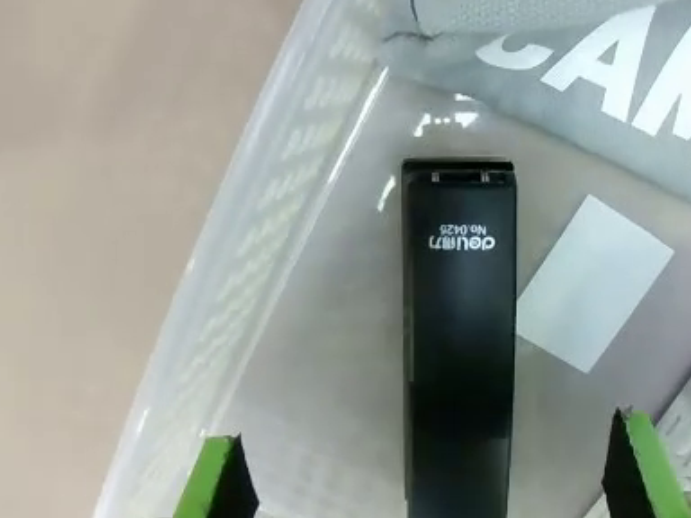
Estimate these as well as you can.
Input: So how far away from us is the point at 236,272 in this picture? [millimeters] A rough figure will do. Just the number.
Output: 149
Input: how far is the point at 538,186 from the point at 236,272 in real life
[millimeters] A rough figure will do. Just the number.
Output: 97
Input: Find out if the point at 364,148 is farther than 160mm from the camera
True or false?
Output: True
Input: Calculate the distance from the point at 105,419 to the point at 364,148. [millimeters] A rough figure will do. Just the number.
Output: 146
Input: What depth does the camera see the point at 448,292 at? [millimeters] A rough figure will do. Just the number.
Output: 174
